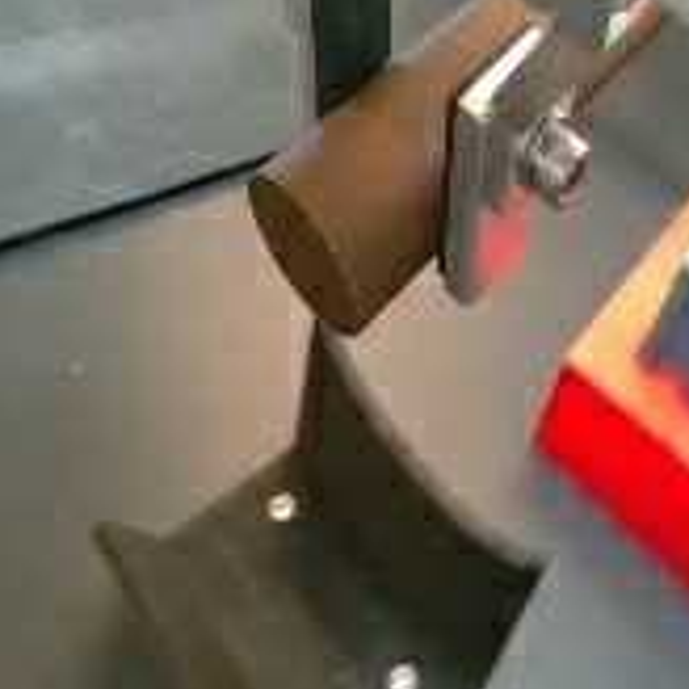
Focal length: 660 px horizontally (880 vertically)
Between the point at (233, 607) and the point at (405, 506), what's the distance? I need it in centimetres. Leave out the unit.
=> 7.5
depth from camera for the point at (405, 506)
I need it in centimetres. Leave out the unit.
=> 26.7
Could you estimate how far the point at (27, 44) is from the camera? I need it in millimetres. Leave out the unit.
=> 374
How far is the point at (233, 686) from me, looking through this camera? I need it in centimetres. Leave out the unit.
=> 24.0
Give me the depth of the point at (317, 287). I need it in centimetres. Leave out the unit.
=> 13.5
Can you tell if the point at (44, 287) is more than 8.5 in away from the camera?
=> Yes
